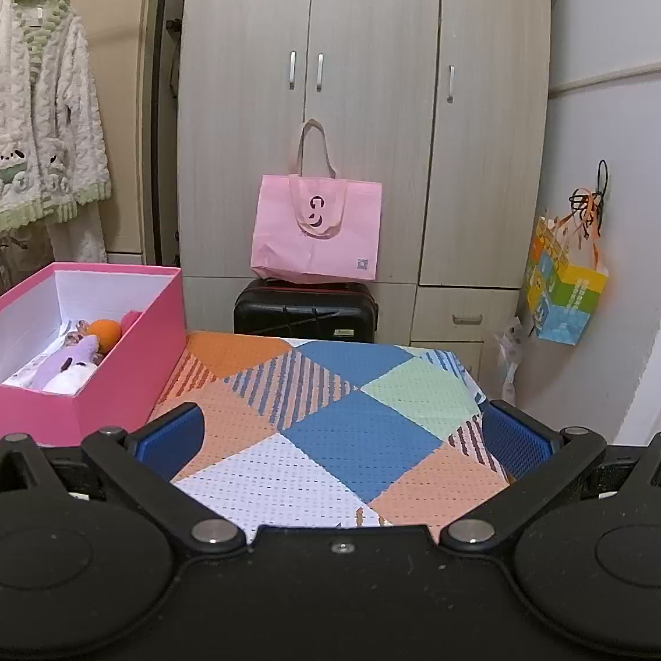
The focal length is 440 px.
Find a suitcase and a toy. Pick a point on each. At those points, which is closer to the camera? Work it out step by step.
Suitcase: pixel (269, 307), depth ≈ 104.1 cm
Toy: pixel (108, 331), depth ≈ 46.1 cm
Compare the depths: 46.1 < 104.1
Closer: toy
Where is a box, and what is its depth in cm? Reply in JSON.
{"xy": [20, 322], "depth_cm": 43.0}
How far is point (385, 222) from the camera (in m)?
1.183
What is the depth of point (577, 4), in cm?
85.5
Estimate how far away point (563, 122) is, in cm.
103.9
